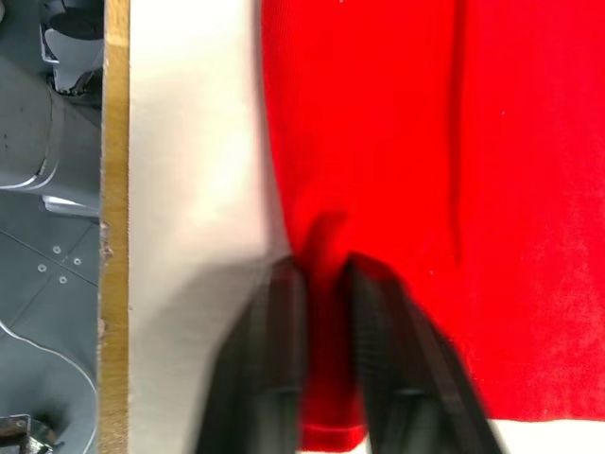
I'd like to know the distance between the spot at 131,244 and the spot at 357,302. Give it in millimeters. approximately 59 mm
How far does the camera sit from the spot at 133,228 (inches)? approximately 3.8 in
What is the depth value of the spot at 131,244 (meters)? approximately 0.095 m
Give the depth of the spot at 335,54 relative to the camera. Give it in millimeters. approximately 107 mm
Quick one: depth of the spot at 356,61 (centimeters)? approximately 10.9 cm
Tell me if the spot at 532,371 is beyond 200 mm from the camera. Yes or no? no
